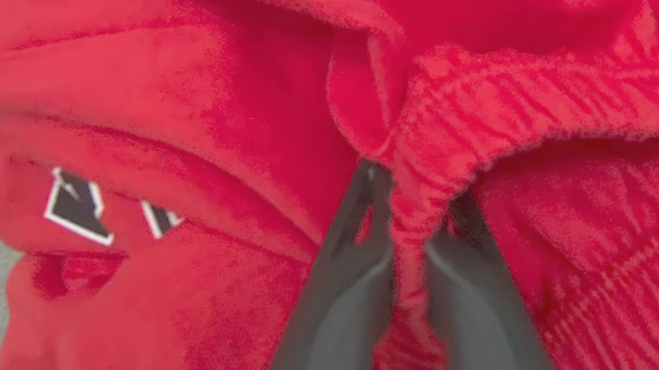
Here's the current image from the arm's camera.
> Range to point (131,151) (cm)? Roughly is fine.
approximately 12 cm
> How far away does point (388,41) sit from the point where this was shot (cm)? Roughly is fine.
approximately 10 cm
> Need depth of point (415,0) from the camera. Use cm. Roughly is fine.
approximately 10 cm
> Which of point (495,84) or point (231,253) is the shorter distance from the camera?
point (495,84)
> Estimate how far from the lens point (169,205) is. Use cm. Roughly is fine.
approximately 12 cm
> how far apart point (231,253) and point (495,84)
Use cm. Roughly is fine.
approximately 6 cm
> What depth does the camera see point (104,153) at (cm)? Roughly is fine.
approximately 13 cm
> Distance between point (388,41) and point (415,0) please
Use cm. Roughly is fine.
approximately 1 cm
